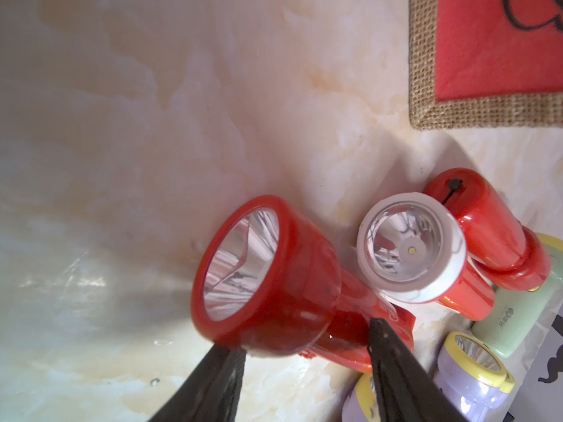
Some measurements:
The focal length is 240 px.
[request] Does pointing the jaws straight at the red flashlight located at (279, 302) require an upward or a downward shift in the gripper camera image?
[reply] up
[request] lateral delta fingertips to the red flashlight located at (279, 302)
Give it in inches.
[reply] 0.3 inches to the left
